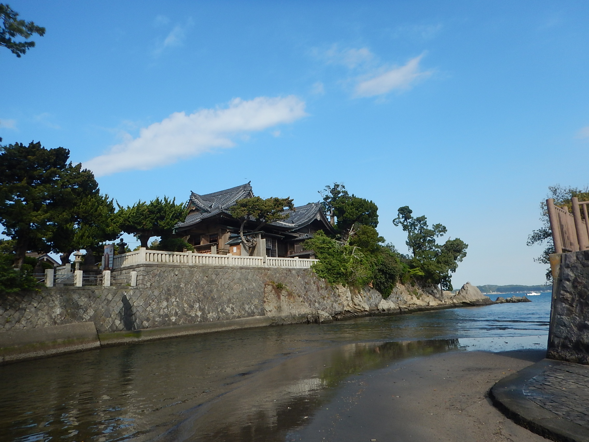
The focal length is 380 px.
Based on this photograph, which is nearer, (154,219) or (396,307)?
(154,219)

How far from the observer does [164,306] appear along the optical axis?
20.8 m

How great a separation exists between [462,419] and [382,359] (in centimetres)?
563

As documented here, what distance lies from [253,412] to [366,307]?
27.9m

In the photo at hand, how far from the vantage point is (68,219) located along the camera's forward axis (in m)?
18.2

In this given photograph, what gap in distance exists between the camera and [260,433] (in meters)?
5.34

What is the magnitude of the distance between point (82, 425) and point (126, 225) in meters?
19.2

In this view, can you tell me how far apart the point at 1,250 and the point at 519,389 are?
75.3ft

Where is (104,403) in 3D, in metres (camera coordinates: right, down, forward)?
(-3.79, 3.62, 7.65)

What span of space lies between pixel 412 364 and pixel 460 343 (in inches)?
198

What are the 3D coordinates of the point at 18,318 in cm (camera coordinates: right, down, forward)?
(-1082, 384, 1509)

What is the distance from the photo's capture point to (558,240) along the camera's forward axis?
352 inches

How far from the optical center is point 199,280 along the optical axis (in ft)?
74.6

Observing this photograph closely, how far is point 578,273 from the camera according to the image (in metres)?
8.24

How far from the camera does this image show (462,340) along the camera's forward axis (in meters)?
14.6

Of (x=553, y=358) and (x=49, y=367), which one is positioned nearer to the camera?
(x=553, y=358)

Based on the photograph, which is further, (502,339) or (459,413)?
(502,339)

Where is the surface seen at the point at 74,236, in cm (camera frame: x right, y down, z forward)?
(-1151, 81, 2014)

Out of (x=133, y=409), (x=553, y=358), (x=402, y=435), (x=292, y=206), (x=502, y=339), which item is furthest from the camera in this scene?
(x=292, y=206)

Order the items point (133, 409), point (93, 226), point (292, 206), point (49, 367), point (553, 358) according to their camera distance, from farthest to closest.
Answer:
point (292, 206), point (93, 226), point (49, 367), point (553, 358), point (133, 409)

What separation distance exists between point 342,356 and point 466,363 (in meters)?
3.76

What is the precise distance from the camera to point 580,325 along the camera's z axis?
7.85m

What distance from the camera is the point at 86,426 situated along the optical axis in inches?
246
